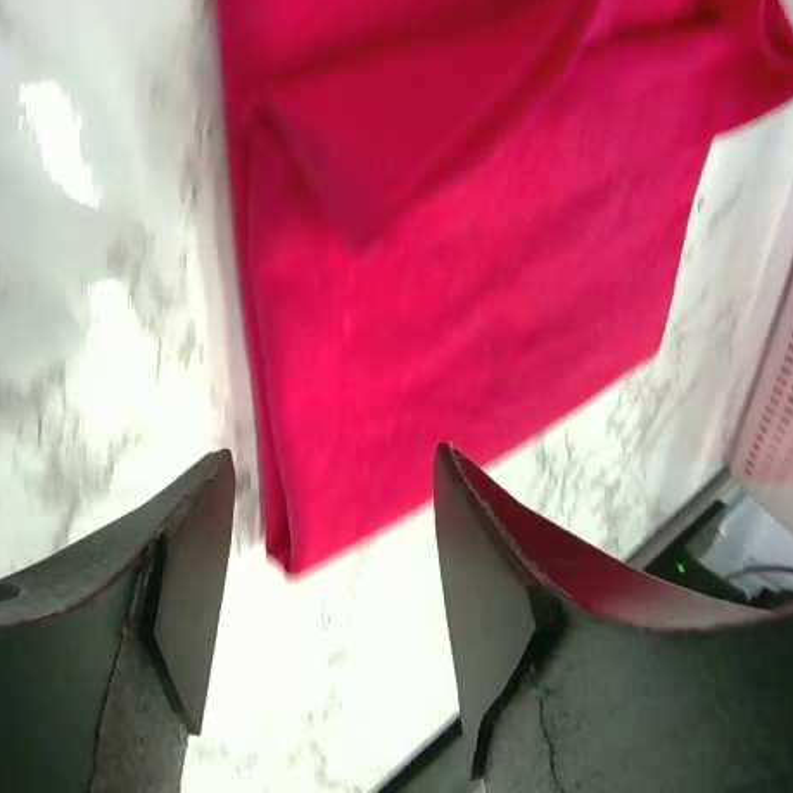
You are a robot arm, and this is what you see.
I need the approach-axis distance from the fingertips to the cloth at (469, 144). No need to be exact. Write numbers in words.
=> three inches
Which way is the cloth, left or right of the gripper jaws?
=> right
